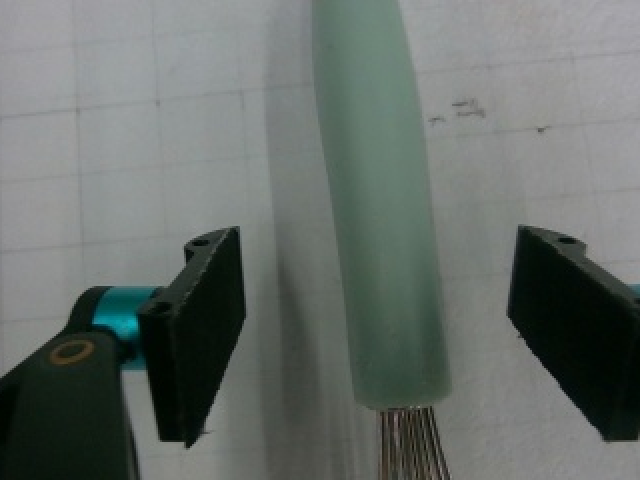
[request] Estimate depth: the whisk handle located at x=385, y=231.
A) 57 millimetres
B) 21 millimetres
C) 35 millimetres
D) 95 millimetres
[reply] D
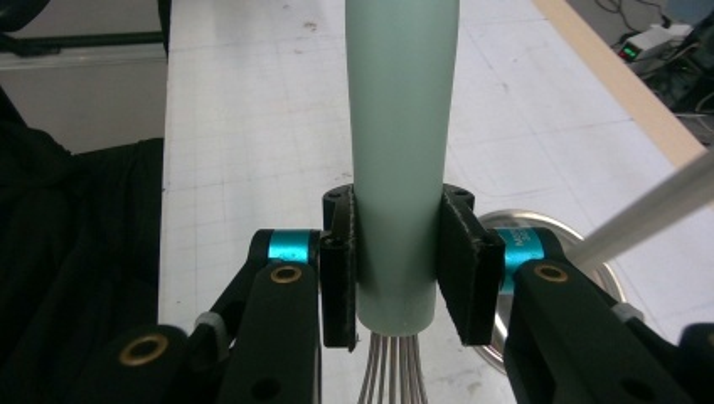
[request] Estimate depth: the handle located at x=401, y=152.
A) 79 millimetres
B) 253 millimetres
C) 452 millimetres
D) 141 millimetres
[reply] A
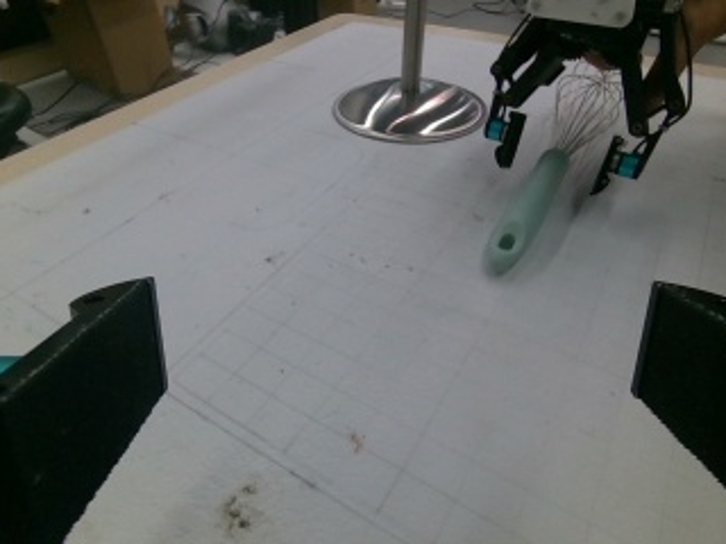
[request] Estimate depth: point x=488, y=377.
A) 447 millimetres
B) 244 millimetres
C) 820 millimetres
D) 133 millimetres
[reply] B
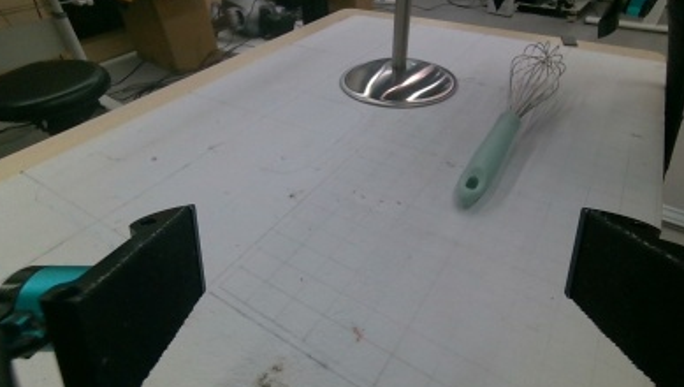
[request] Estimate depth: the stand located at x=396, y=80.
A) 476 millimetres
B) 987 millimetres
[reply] A
